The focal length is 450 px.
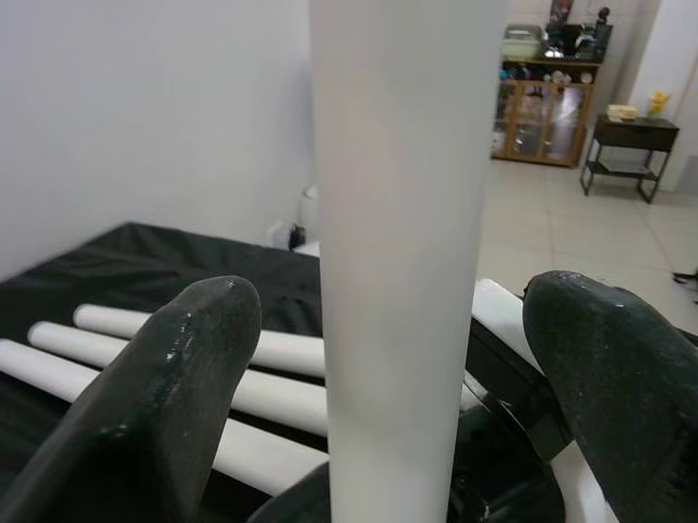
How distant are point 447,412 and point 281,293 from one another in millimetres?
405

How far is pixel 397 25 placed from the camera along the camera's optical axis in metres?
0.060

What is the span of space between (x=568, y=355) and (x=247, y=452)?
9.55 inches

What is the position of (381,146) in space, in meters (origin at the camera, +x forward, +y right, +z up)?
(0.066, 0.004, 0.017)

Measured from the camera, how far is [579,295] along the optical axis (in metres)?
0.084

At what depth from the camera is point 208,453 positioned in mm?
71

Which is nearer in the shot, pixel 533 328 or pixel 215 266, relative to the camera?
pixel 533 328

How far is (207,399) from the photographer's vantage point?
70mm

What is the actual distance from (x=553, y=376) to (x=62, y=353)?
421 millimetres

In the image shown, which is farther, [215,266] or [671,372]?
[215,266]

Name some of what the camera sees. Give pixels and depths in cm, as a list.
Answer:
- white leg [398, 251]: 7.7 cm

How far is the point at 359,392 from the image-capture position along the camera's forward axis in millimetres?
93

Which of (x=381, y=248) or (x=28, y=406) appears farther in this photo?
(x=28, y=406)

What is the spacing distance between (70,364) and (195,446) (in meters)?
0.368

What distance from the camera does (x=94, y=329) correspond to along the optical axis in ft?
1.404

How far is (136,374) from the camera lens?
0.200ft

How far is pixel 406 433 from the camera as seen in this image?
9.5 cm

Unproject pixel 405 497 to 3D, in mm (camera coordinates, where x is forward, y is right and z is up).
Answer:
(104, 12, -55)
